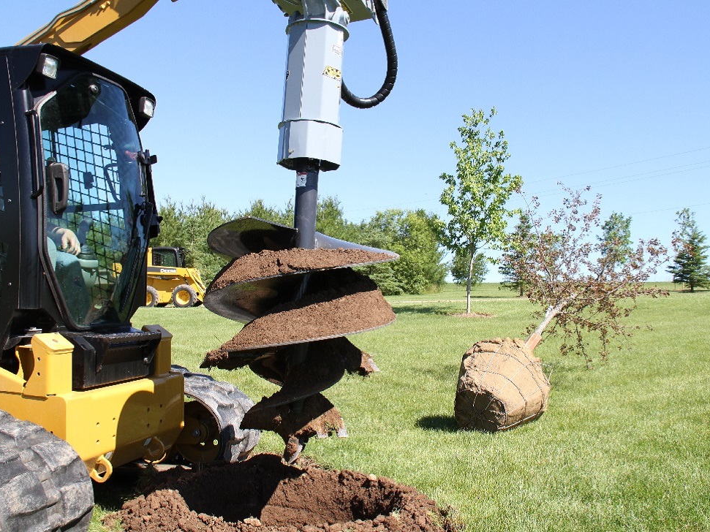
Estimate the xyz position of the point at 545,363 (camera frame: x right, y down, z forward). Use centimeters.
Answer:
(354, 181, 1271)

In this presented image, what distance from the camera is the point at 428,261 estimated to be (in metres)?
55.8

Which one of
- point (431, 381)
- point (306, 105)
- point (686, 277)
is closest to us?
point (306, 105)

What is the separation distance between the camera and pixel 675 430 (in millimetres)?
7047

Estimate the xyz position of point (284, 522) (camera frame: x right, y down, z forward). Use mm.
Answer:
(-446, 1634, 4345)

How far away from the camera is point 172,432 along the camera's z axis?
4.37 metres

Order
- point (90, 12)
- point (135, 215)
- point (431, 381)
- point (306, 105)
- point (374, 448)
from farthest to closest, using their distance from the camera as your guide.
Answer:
point (431, 381) → point (374, 448) → point (90, 12) → point (135, 215) → point (306, 105)

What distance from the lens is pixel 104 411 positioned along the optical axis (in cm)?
370

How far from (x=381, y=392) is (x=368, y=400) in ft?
2.32

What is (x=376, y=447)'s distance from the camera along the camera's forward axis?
6325 mm

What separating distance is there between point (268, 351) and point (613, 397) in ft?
22.5

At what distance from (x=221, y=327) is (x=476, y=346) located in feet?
42.3

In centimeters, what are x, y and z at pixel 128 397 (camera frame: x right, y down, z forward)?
(-129, 75, 390)

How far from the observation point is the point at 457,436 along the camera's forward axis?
689cm

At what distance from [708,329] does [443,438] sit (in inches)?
621

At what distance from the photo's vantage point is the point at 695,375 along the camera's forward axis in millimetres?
11299

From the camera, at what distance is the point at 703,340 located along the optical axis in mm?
16816

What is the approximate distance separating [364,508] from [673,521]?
6.41 feet

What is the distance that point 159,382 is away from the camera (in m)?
4.22

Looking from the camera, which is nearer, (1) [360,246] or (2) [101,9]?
(1) [360,246]

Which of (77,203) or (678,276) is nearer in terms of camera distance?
(77,203)

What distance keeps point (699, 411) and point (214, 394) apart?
6.00 metres

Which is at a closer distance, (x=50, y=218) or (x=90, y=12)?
(x=50, y=218)
